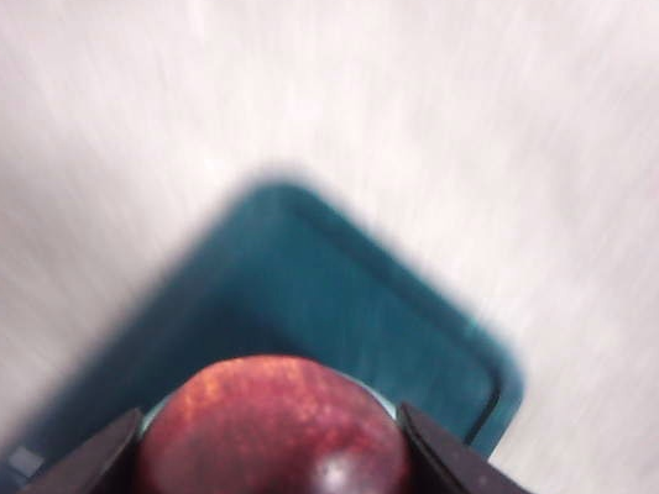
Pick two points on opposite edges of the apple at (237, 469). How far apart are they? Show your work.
True size ≈ 4.9 cm
Edges: (134, 469), (412, 469)
Size in pixels = 412 − 134 = 278 px
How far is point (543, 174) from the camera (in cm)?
30.8
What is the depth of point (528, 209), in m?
0.301
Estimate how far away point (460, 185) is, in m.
0.300
